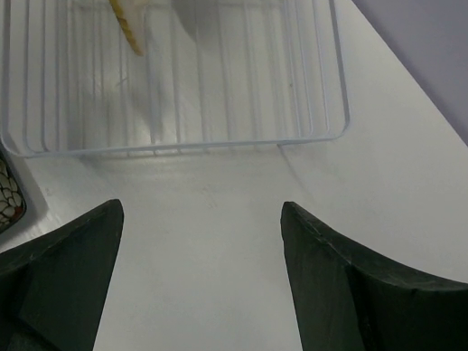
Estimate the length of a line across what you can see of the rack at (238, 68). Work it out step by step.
Physical span ≈ 41.0 cm
Edge pixels: (4, 52), (339, 52)
Span in the image = 339 − 4 = 335 px
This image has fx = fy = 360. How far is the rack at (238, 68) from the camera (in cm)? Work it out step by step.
Distance from the camera = focal length × physical span / span in the image = 360 × 41.0 / 335 = 44.1 cm
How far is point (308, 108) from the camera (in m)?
0.441
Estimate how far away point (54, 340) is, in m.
0.087
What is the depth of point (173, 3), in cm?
44.3
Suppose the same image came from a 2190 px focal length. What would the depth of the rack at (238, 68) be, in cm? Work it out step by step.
Distance from the camera = focal length × physical span / span in the image = 2190 × 41.0 / 335 = 268.0 cm
